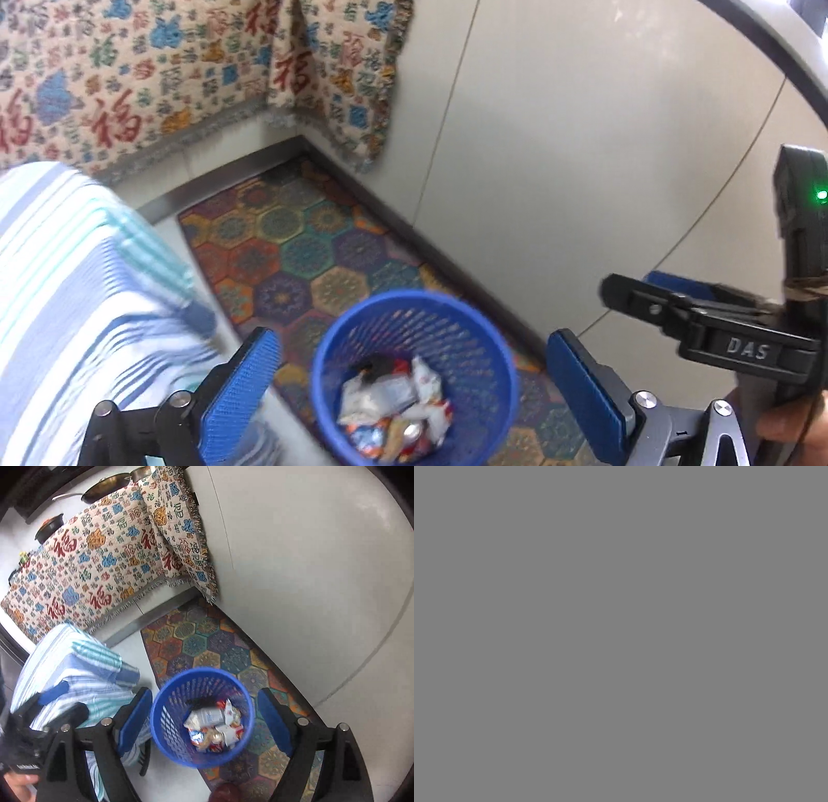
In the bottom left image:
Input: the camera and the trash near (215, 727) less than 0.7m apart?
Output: Yes
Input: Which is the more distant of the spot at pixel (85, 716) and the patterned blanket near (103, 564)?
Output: patterned blanket near (103, 564)
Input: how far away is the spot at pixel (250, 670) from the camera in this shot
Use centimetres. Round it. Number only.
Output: 64
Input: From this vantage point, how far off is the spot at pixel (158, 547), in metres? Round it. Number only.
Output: 0.61
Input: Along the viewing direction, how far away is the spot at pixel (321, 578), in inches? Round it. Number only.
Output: 7
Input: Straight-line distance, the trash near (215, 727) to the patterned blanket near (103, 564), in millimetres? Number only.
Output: 838
